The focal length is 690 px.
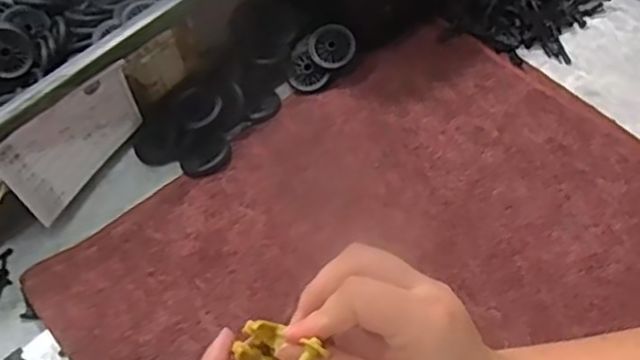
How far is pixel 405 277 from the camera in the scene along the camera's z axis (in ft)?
1.042

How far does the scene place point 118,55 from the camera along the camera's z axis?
0.480 metres

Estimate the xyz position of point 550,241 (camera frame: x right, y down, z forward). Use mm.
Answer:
(155, 42, 453)

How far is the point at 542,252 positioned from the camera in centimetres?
44.9

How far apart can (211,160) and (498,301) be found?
0.760 ft

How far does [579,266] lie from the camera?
44.2 cm

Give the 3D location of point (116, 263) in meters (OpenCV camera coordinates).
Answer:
(-0.135, 0.056, 0.475)

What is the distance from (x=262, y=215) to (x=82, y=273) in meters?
0.124

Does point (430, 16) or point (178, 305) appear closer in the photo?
point (178, 305)

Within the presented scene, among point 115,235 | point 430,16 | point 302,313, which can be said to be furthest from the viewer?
point 430,16

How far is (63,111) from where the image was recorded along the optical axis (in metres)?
0.477

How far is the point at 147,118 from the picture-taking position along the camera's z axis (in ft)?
1.759

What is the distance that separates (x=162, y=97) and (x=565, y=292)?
0.323 m

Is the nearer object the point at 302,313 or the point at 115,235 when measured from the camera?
the point at 302,313

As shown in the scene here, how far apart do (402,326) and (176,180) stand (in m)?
0.258

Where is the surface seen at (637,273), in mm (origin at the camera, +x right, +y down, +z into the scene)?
(207, 61, 434)

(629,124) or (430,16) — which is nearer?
(629,124)

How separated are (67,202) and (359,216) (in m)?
0.204

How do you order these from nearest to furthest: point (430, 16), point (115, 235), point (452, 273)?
point (452, 273) → point (115, 235) → point (430, 16)

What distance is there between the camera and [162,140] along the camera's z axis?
0.532 m

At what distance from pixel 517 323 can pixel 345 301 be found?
0.159 meters

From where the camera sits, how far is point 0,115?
0.443m

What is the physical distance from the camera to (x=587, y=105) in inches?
20.47
